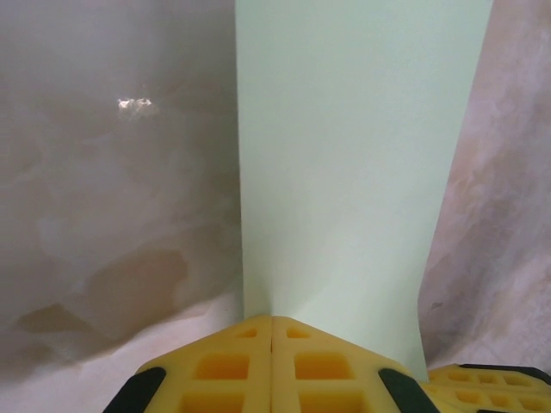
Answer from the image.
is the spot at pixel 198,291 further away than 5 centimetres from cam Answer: yes
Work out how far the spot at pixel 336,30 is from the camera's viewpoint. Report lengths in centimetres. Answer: Looks like 10 centimetres.
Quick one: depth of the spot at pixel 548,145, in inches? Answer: Looks like 8 inches.
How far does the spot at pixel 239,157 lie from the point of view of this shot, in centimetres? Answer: The spot at pixel 239,157 sits about 9 centimetres away.
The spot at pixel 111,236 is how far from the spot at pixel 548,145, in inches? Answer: Looks like 10 inches.
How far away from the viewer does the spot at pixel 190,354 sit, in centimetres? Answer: The spot at pixel 190,354 sits about 7 centimetres away.
